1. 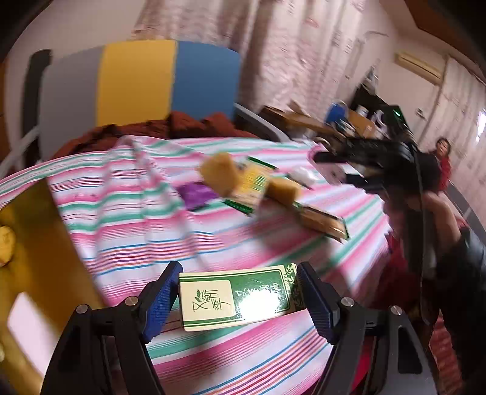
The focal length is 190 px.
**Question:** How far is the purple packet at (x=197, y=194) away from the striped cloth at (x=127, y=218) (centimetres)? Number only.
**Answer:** 10.6

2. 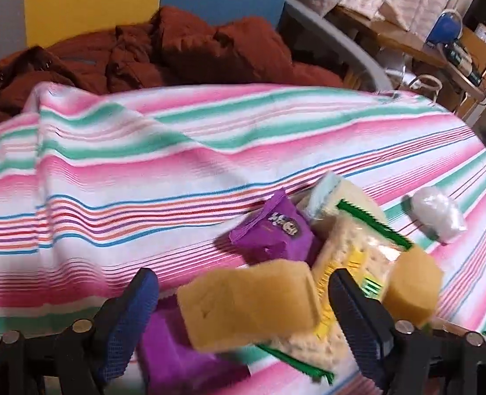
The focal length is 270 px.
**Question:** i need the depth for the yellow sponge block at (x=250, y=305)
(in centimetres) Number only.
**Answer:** 11.5

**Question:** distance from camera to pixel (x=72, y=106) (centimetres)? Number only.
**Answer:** 20.6

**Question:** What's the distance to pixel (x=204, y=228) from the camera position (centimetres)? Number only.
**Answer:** 18.0

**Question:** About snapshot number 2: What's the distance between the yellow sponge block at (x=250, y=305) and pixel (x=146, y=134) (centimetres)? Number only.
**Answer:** 15.8

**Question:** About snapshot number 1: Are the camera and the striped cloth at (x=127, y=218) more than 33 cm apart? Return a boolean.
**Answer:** False

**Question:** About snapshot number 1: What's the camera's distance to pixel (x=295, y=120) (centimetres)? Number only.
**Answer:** 90.5

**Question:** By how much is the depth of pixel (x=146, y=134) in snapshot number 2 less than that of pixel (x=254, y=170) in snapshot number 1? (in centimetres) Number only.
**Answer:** 11.1

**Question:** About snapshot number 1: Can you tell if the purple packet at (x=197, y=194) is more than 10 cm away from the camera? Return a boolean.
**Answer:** True

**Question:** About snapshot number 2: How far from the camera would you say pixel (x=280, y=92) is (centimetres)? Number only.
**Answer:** 28.1

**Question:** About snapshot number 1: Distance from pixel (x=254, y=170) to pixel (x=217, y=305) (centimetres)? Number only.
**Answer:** 26.2

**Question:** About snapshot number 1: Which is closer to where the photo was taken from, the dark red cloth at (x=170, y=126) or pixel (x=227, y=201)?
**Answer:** pixel (x=227, y=201)

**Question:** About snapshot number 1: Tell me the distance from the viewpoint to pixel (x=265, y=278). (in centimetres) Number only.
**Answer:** 10.2

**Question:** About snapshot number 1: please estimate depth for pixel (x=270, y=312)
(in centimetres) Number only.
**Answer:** 9.1

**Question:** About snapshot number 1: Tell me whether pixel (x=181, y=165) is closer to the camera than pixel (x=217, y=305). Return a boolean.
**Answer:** False

